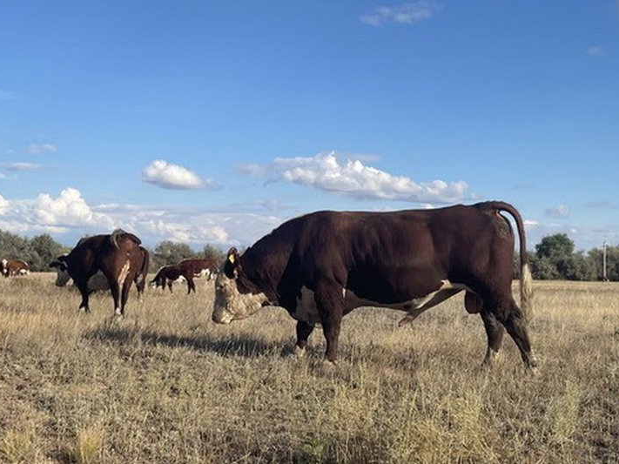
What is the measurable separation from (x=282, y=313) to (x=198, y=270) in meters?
17.0

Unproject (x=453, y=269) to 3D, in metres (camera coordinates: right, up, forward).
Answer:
(1.92, -0.50, 8.90)

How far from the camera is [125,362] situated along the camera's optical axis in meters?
8.39

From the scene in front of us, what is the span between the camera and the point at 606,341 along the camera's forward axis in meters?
11.0

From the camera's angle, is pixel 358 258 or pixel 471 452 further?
pixel 358 258

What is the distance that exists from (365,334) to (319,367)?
335cm

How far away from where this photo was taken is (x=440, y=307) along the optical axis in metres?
18.6

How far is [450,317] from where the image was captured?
51.0 feet

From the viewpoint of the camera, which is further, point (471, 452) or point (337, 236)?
point (337, 236)

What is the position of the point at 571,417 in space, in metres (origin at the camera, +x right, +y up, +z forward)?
(2.34, -1.66, 5.95)

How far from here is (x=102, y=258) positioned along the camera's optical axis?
14.8m

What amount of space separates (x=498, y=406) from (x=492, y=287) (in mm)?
2494

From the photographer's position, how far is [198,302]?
64.5 feet

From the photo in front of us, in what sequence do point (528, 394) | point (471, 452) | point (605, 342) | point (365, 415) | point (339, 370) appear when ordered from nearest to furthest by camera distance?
point (471, 452) < point (365, 415) < point (528, 394) < point (339, 370) < point (605, 342)

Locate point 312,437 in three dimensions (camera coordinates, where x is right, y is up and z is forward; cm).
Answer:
(2, -172, 552)

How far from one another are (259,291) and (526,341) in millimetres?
3866

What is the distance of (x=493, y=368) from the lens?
8.40 m

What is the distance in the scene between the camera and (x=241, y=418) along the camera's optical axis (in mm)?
6210

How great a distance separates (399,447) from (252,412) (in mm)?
2003

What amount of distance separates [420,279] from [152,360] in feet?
12.2

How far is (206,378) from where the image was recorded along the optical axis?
25.0 feet

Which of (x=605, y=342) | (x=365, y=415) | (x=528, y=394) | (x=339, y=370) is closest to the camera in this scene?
(x=365, y=415)

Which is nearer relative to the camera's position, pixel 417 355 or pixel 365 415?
pixel 365 415
